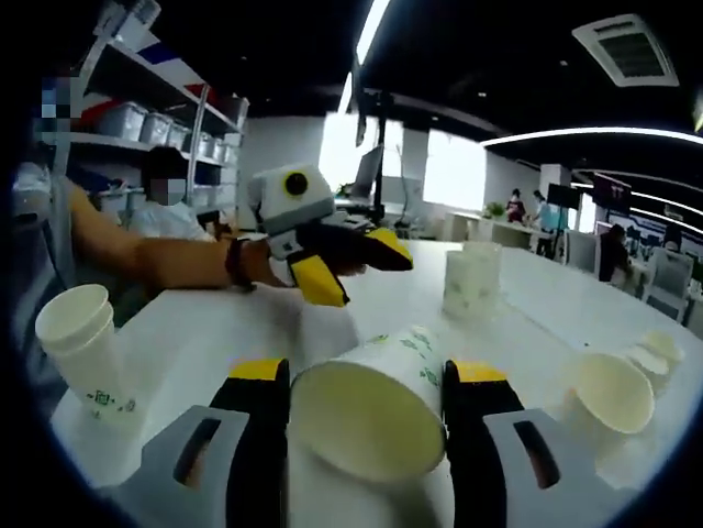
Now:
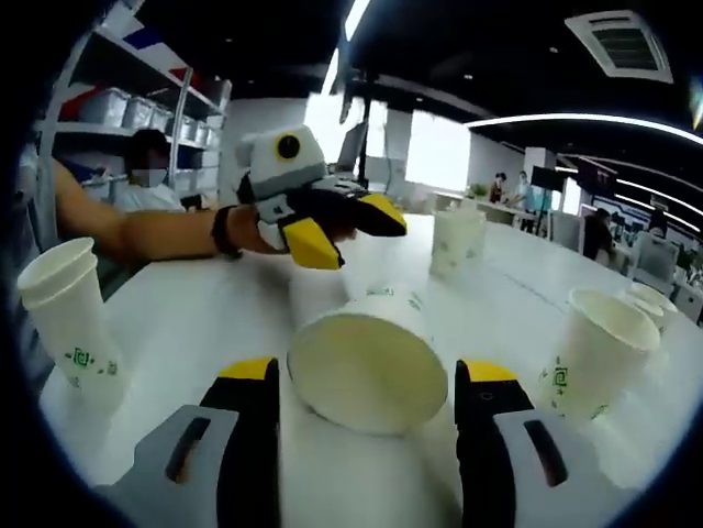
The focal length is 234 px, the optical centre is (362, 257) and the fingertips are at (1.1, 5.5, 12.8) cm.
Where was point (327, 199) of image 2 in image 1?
[335, 235]
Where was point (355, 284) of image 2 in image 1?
[360, 323]
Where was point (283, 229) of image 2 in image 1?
[292, 266]
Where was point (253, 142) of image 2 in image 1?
[264, 179]
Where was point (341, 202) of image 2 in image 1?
[348, 238]
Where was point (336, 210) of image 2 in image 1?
[344, 246]
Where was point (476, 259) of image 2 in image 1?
[489, 297]
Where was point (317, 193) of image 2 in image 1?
[326, 228]
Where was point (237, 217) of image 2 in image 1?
[250, 251]
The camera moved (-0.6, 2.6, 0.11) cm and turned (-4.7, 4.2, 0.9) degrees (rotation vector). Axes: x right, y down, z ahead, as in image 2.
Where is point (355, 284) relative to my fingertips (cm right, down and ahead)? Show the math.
In image 1: (360, 323)
Lens distortion: too large to triangulate
Depth by eye ≈ 27.1 cm
Right of the camera = (x − centre x) × depth ÷ focal length = (355 − 362) × 27.1 ÷ 234 = -0.8 cm
Down from the camera = (y − centre y) × depth ÷ focal length = (284 − 257) × 27.1 ÷ 234 = 3.1 cm
Offset = (right, down, depth) − fingertips = (-0.8, 3.1, 27.1) − (1.1, 5.5, 12.8) = (-1.9, -2.4, 14.3) cm
Between the fingers? no
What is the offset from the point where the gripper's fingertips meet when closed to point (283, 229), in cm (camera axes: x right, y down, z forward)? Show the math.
In image 1: (292, 266)
Lens distortion: too large to triangulate
Depth by eye ≈ 16.5 cm
Right of the camera ≈ -5.8 cm
Down from the camera ≈ -2.1 cm
Offset = (right, down, depth) − fingertips = (-5.8, -2.1, 16.5) − (1.1, 5.5, 12.8) = (-6.9, -7.6, 3.7) cm
Between the fingers? no
